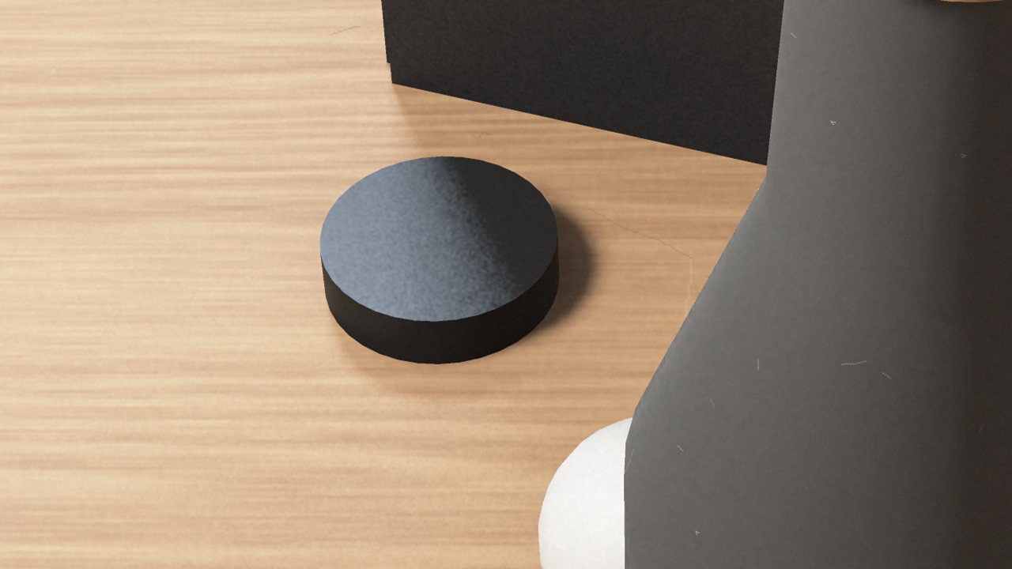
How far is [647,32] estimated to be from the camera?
0.52m

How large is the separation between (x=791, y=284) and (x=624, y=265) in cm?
25.3

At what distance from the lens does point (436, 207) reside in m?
0.51

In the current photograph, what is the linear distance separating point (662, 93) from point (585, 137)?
20 millimetres

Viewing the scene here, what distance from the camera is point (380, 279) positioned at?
1.619 ft

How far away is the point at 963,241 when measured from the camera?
0.24 meters

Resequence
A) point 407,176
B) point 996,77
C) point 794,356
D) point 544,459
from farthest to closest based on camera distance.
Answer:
point 407,176 > point 544,459 > point 794,356 > point 996,77

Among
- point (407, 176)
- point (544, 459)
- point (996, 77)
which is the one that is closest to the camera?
point (996, 77)

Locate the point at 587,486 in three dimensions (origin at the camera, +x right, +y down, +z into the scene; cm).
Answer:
(1.3, 3.2, 42.4)

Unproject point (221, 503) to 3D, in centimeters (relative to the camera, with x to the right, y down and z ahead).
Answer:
(-5.0, 3.8, 47.2)

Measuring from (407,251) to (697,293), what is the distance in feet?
0.18

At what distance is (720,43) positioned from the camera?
0.51 metres

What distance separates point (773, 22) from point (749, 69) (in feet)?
0.04

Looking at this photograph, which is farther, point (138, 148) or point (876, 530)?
point (138, 148)

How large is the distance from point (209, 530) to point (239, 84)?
120 mm

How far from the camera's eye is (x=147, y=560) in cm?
46.3

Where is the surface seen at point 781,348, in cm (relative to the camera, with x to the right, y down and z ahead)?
(2.7, 0.6, 26.0)

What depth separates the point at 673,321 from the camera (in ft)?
1.64

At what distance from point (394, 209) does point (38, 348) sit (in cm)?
7.1

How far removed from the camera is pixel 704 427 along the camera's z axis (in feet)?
0.89

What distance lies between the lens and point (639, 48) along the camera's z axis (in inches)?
20.46

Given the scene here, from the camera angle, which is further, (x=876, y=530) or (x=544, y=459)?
(x=544, y=459)

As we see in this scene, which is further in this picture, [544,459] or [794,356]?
[544,459]
